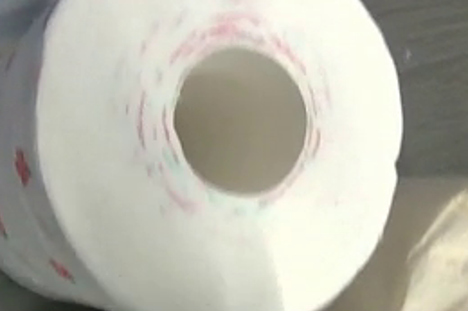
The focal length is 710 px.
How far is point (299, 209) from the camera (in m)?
0.19
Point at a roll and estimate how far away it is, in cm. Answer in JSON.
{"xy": [173, 162], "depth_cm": 17.2}
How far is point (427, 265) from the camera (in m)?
0.21
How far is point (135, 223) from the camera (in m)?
0.17
